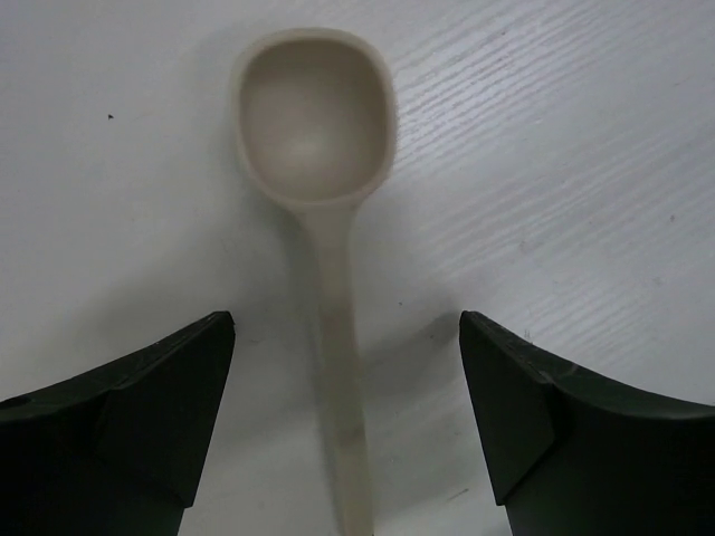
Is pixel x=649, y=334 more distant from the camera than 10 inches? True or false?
false
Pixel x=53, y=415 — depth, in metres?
roughly 0.064 metres
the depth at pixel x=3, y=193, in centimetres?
roughly 13.9 centimetres
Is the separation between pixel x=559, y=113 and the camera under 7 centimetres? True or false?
false
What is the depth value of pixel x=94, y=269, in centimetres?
roughly 14.4 centimetres
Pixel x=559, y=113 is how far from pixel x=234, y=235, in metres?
roughly 0.114 metres
